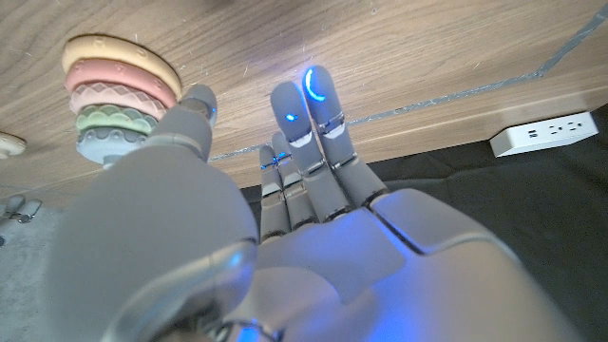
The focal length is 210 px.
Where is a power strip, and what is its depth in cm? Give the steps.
Location: (533, 134)
Edges: (541, 121), (546, 148)
Span in pixels = sqrt((546 - 541)^2 + (148 - 121)^2) = 27 px
Physical span ≈ 5.7 cm
Distance from the camera = focal length * physical span / span in pixels = 210 * 5.7 / 27 = 44.3 cm
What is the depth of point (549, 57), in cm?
26.5
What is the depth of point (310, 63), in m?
0.232
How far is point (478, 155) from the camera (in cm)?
52.6
